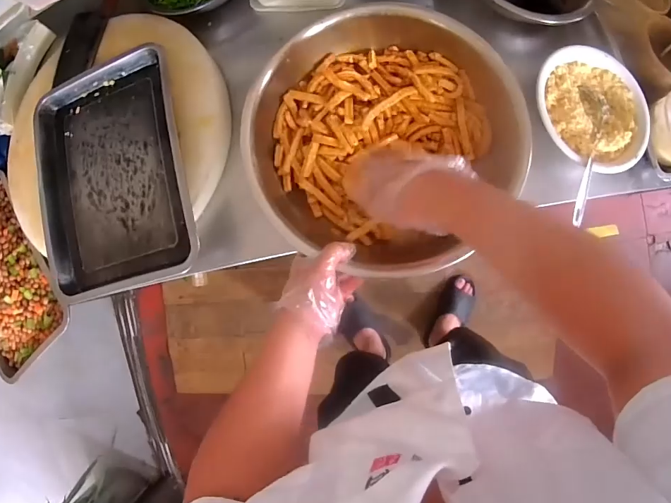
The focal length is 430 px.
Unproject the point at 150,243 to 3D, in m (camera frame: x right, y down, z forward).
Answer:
(-0.295, -0.016, 0.649)

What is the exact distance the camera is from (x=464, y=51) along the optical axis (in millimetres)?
613

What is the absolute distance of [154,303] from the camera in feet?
5.21

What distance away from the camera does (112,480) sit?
1412mm

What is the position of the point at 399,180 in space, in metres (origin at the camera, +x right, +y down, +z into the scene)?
(0.061, -0.069, 0.409)

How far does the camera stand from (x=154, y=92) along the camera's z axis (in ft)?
2.09

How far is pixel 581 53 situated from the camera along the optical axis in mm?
610

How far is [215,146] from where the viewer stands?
25.92 inches

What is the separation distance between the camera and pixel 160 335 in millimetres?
1595

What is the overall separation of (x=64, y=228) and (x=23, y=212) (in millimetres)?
122

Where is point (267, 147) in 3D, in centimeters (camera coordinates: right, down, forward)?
(-10.2, -15.6, 62.9)

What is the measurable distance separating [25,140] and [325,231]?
62.4cm

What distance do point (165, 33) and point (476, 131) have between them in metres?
0.54

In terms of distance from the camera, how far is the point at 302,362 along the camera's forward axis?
0.51m

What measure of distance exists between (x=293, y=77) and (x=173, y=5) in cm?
27.5

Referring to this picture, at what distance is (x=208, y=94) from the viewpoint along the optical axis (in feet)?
2.10
